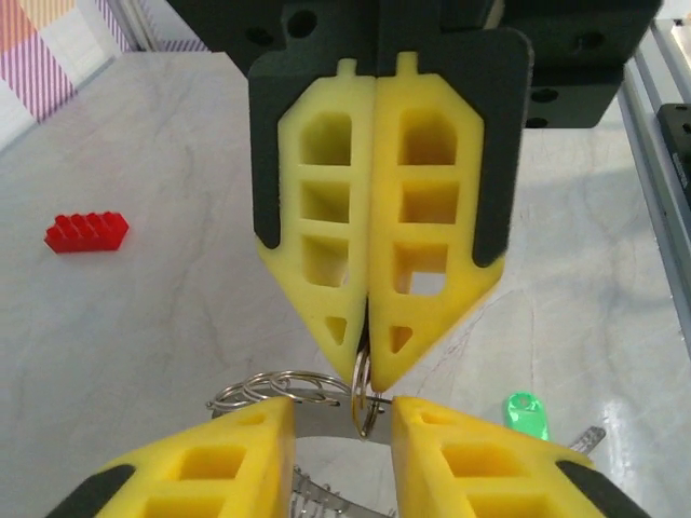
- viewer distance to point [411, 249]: 83 millimeters
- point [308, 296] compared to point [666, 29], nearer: point [308, 296]
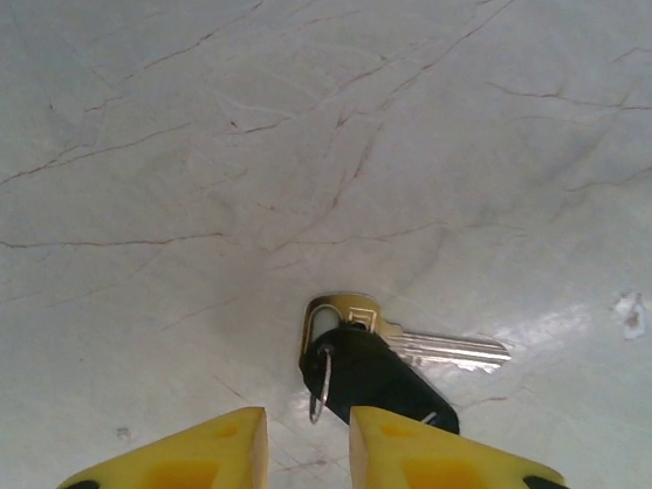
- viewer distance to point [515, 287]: 116 millimeters
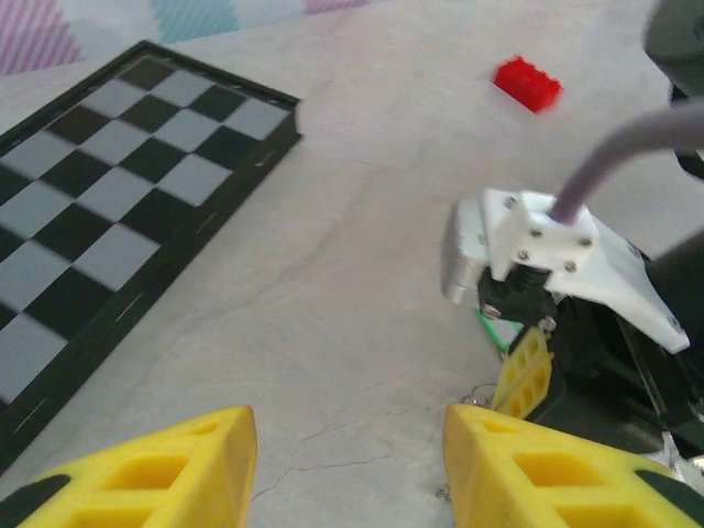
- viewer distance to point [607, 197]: 380 millimeters
